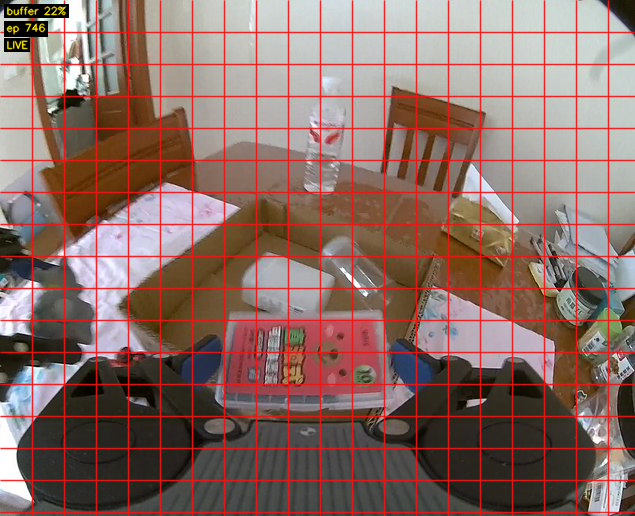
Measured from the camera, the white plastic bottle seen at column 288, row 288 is 0.301 m away.
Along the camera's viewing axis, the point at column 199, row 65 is 1.334 m out.
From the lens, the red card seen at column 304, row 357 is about 0.127 m away.
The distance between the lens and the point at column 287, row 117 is 1.338 m.
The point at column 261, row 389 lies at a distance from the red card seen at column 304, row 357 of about 0.024 m.
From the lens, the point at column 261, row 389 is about 0.118 m away.
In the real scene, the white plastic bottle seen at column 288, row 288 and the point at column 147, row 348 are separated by 0.165 m, point to point.
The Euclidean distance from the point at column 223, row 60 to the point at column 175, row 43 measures 0.450 m.
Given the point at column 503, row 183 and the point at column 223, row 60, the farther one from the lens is the point at column 223, row 60.
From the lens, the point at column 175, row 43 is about 1.283 m away.
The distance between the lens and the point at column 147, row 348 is 0.271 m.
